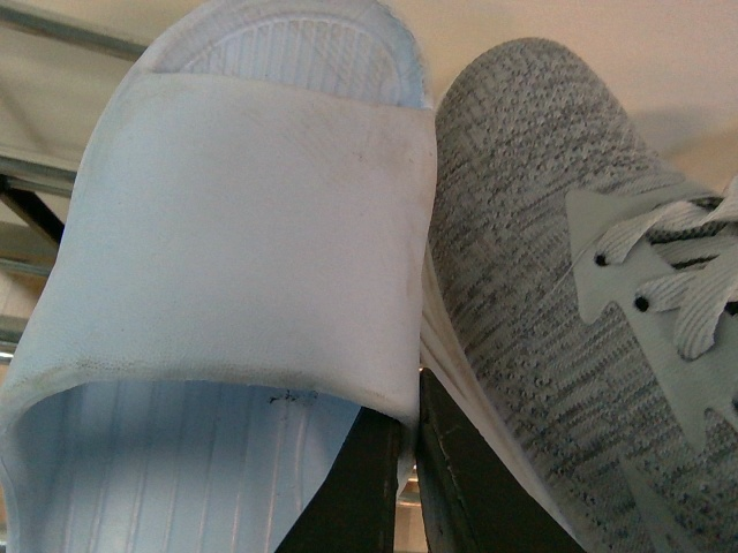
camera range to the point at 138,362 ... 2.8 in
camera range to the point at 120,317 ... 3.0 in
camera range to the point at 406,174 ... 4.1 in
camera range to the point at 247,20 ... 4.4 in
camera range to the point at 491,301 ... 5.2 in
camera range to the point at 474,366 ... 5.4 in
